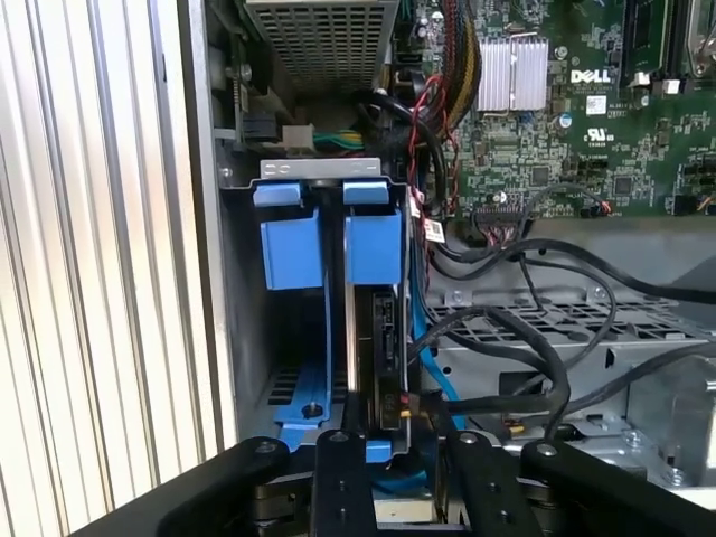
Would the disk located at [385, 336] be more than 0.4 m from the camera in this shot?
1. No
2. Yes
1
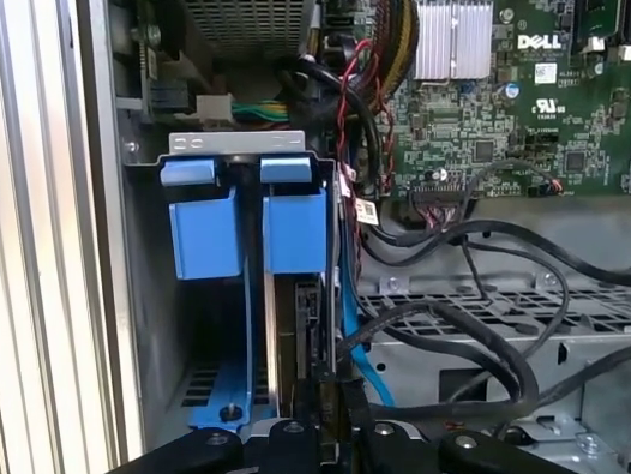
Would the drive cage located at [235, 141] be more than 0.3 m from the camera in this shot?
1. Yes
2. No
2
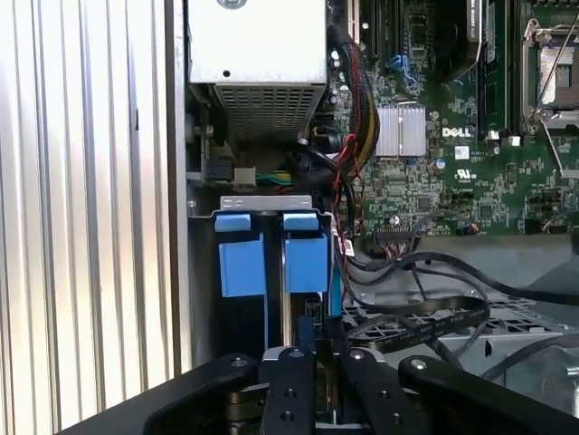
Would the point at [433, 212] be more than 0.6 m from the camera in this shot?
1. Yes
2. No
2
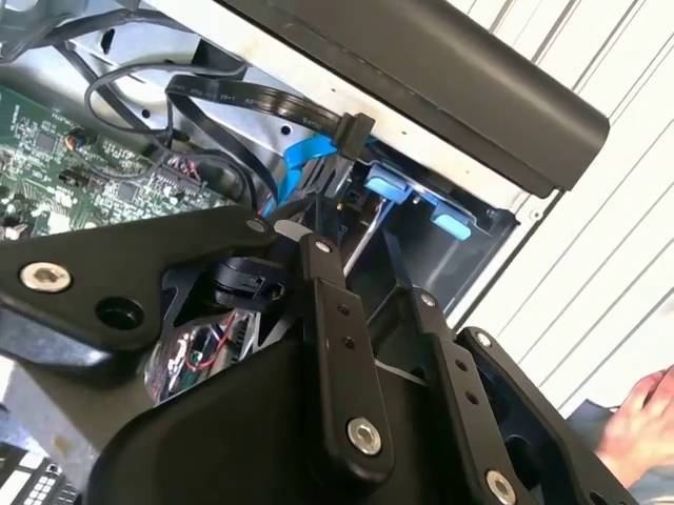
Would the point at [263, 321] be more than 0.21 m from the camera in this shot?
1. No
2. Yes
1
